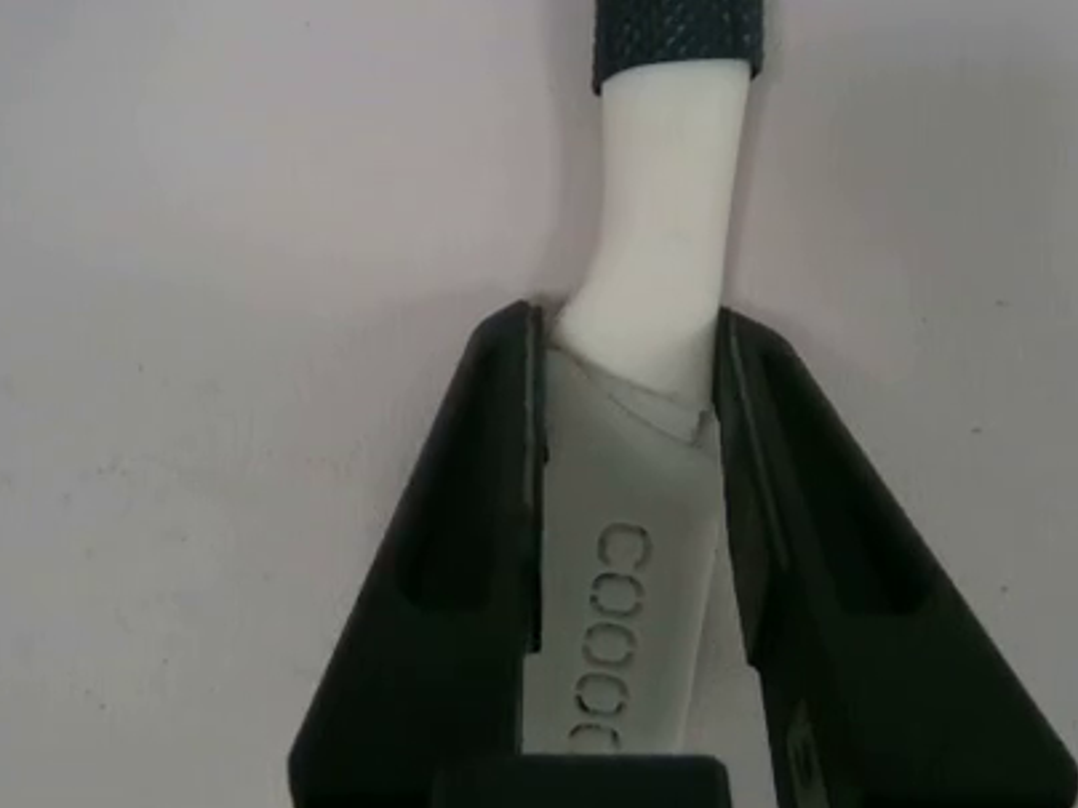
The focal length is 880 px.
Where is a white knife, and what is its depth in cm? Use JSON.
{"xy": [665, 172], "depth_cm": 12.1}
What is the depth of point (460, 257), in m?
0.139
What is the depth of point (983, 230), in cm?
14.3
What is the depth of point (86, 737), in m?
0.139
